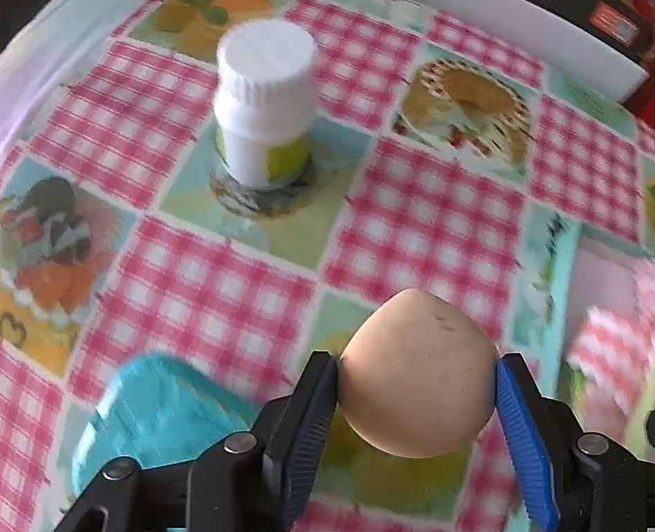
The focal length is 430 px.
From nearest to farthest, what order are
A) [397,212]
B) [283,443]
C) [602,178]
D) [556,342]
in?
[283,443]
[556,342]
[397,212]
[602,178]

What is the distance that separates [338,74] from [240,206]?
0.14 m

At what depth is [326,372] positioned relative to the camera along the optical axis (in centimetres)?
10.7

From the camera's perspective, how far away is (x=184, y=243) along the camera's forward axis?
0.842ft

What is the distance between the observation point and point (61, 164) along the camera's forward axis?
257 millimetres

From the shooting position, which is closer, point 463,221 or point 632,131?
point 463,221

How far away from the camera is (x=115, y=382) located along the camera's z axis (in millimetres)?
149

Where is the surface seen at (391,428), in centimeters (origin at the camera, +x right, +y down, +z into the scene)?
(1.6, 4.4, 10.9)

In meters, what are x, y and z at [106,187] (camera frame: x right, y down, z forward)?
(-0.154, -0.051, 0.260)

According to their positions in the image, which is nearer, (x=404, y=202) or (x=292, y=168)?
(x=292, y=168)

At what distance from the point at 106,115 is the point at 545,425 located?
324 mm

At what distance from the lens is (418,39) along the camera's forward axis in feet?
1.11

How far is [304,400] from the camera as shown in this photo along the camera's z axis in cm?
9.1

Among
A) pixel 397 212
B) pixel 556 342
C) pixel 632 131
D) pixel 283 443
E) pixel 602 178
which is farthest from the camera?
pixel 632 131

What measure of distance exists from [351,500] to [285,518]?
176 millimetres

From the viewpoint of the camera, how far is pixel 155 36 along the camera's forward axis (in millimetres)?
305

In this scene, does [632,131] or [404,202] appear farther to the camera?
[632,131]

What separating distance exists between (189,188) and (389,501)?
229 mm

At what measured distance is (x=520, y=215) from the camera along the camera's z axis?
0.29 m

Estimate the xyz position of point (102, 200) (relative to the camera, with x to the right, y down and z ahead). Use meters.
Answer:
(-0.154, -0.042, 0.257)

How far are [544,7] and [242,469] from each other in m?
0.48

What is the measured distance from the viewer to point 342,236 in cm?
27.0

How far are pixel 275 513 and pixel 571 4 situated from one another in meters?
0.49
